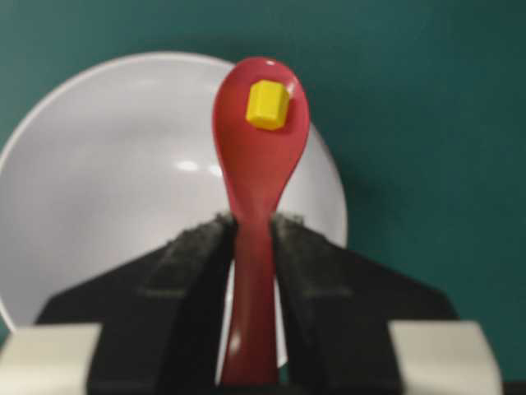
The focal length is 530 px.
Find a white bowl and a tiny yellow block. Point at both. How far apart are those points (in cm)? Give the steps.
White bowl: pixel (110, 169), depth ≈ 26.6 cm
Tiny yellow block: pixel (267, 107), depth ≈ 17.1 cm
Gap in the image plane ≈ 7.8 cm
Depth gap = 26.6 - 17.1 = 9.5 cm
Total distance = √(gap in the image plane² + depth gap²) = √(7.8² + 9.5²) = 12.3 cm
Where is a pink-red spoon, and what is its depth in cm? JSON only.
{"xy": [258, 158], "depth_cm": 17.1}
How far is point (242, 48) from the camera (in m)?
0.312
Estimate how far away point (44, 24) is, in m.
0.304
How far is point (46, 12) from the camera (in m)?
0.306
